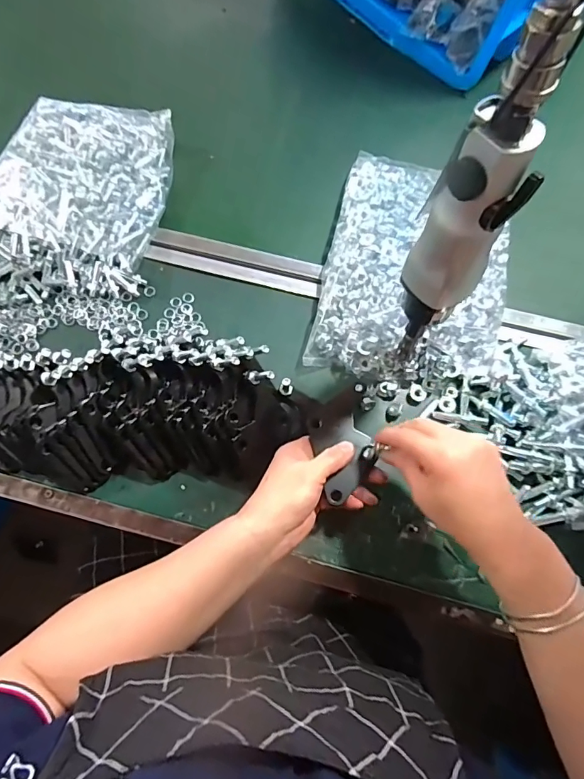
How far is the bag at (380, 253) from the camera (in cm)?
48.3
